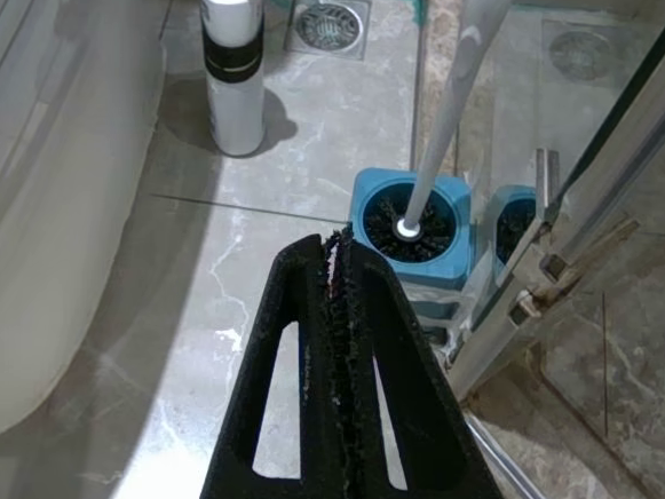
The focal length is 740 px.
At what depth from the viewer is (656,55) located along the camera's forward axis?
35.1 cm

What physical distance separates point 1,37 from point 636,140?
31.4 centimetres

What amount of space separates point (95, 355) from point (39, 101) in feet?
1.11

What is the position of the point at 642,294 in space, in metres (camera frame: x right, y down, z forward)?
(0.297, 0.045, 0.765)

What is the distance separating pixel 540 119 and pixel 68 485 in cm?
49.6

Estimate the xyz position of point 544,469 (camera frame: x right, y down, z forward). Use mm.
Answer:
(176, 189, 651)

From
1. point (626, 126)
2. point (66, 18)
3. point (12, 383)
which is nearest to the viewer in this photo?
point (626, 126)

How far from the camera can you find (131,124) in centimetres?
77.4

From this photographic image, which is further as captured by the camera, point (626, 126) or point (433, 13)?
point (433, 13)

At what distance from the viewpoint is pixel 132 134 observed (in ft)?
2.56

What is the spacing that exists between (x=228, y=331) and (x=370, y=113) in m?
0.33

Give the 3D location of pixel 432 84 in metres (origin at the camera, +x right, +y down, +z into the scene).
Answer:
(0.104, -0.184, 0.868)

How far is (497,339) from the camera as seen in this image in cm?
55.9

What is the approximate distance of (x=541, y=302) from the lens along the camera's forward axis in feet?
1.60

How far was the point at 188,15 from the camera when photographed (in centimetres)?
92.3

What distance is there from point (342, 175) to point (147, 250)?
234 mm

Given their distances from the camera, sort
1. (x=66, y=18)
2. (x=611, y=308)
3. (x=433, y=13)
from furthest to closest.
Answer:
1. (x=433, y=13)
2. (x=611, y=308)
3. (x=66, y=18)

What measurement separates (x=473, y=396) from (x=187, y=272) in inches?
11.97

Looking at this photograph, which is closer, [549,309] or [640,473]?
[549,309]

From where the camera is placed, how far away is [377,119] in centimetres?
89.8

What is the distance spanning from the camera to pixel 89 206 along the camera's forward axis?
0.70 m

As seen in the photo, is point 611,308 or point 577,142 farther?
point 611,308

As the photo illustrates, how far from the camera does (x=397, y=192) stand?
0.67 metres
